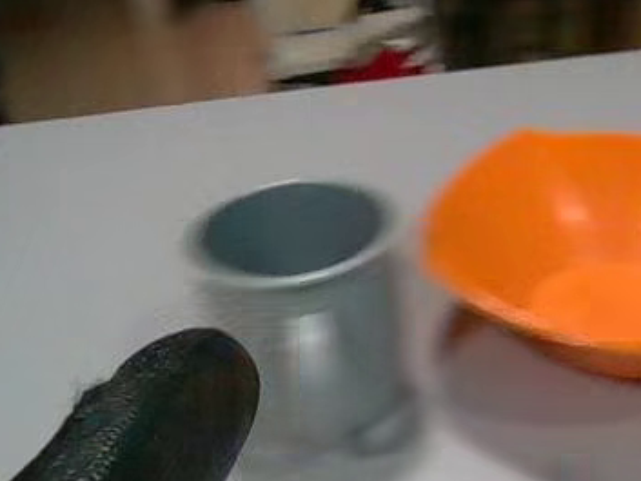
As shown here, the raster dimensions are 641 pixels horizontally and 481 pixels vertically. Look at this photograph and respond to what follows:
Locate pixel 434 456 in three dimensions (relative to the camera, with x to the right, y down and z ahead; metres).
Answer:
(0.043, 0.082, 0.276)

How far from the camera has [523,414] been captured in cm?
28.7

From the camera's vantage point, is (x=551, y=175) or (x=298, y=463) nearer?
(x=298, y=463)

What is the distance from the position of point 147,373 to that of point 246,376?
2.1 cm

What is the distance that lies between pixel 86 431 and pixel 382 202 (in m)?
0.224

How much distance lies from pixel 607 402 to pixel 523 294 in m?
0.078

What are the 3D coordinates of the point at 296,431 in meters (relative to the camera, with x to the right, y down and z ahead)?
(-0.009, 0.072, 0.281)

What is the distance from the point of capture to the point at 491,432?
0.924 ft

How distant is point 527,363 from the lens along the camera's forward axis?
0.313 m

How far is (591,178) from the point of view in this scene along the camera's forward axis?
0.376 meters

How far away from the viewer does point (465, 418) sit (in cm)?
29.0

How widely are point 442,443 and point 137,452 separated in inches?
9.00

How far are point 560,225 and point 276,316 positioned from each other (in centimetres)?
18.9

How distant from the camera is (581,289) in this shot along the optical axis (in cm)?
35.4

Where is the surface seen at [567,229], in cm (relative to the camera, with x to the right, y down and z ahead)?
(12.7, -0.6, 37.4)

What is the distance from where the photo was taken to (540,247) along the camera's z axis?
0.368 m

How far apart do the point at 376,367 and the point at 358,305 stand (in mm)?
40

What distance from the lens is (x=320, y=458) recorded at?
0.285 metres

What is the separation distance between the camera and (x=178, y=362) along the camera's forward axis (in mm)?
85
